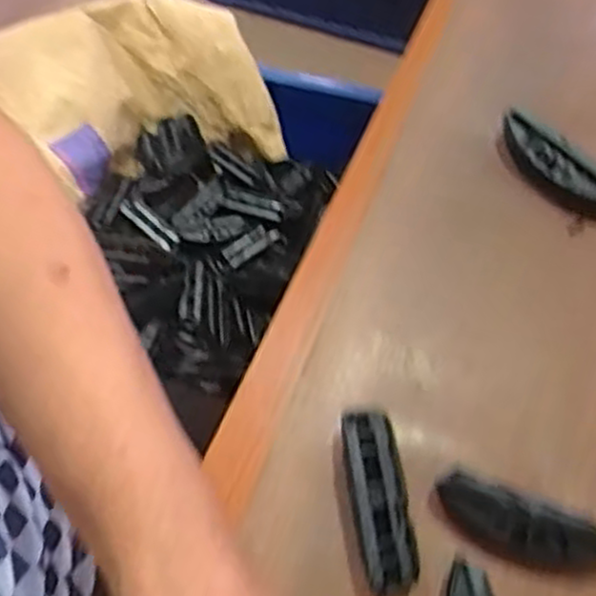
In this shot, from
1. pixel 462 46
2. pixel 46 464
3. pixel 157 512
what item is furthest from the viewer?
pixel 462 46

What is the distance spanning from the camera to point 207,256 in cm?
76.5

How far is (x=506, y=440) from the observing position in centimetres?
33.8

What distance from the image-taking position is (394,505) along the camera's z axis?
304 millimetres

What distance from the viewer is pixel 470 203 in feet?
1.29

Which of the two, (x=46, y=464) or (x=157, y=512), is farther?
(x=46, y=464)

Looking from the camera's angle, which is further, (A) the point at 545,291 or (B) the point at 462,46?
(B) the point at 462,46

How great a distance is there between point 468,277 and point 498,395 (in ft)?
0.21

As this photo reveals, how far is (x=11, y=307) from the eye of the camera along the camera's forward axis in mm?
267

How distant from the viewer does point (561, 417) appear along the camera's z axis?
0.34 metres

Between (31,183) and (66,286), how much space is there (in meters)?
0.05

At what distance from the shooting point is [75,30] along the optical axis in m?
0.78

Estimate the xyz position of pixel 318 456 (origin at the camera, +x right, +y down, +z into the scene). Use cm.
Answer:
(0.9, 7.3, 34.8)

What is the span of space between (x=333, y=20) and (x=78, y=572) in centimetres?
104.8

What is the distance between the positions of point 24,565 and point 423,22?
36.5 centimetres

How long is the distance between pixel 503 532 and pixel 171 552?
14.2cm

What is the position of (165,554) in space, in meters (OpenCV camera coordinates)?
(-0.038, 0.074, 0.220)

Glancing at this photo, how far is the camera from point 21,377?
262 millimetres

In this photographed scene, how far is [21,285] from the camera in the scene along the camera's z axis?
0.27 m

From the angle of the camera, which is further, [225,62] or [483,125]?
[225,62]

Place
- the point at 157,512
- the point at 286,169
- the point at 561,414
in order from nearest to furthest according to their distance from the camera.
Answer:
1. the point at 157,512
2. the point at 561,414
3. the point at 286,169

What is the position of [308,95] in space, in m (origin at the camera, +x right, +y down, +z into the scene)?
(0.011, -0.218, 0.801)

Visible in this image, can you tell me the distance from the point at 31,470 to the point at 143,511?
0.638 ft
